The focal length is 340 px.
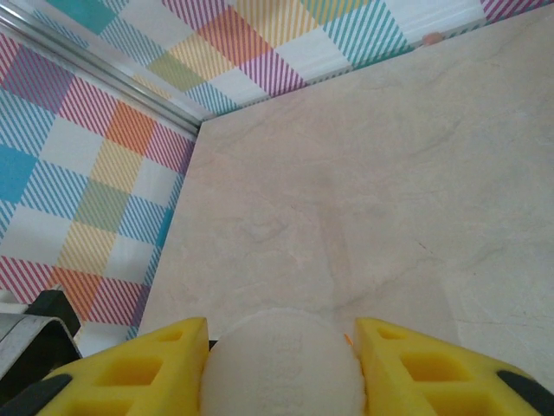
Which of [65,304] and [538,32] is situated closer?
[65,304]

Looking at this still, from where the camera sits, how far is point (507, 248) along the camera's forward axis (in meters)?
0.291

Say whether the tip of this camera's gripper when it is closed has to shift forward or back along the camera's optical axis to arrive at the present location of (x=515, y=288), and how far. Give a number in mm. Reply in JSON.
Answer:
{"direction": "forward", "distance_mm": 185}

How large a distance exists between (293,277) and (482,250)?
0.711 feet

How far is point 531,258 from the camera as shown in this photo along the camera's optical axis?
0.277 meters

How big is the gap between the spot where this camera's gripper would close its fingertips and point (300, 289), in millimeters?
340

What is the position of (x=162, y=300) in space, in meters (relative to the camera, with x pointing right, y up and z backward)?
(-0.205, -0.168, -0.627)

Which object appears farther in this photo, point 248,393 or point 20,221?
point 20,221

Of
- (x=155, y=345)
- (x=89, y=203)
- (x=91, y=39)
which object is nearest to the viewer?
(x=155, y=345)

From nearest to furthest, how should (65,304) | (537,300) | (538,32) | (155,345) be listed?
1. (155,345)
2. (65,304)
3. (537,300)
4. (538,32)

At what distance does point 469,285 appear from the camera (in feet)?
0.987

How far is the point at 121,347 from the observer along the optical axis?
0.242ft

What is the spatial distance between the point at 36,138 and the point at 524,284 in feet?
2.370

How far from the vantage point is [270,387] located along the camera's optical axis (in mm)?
83

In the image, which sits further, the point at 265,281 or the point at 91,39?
the point at 91,39

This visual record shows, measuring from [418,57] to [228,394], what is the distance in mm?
457

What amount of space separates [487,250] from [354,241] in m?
0.136

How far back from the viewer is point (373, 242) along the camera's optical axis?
1.244 feet

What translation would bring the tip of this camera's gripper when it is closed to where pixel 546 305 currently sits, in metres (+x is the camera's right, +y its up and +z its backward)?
(0.211, -0.039, -0.168)

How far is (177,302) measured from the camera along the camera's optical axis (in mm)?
593

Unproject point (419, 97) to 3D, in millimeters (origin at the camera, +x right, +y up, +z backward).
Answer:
(174, 133, -402)

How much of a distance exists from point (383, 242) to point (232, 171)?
12.91 inches

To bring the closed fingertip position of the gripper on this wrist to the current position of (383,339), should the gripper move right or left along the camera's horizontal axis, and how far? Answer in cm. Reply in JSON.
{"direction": "right", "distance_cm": 2.3}

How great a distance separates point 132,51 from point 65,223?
33.4 cm

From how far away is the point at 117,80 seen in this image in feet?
2.219

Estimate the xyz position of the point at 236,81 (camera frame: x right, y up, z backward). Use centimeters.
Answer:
(-6.5, 23.1, -61.3)

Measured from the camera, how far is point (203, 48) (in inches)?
21.62
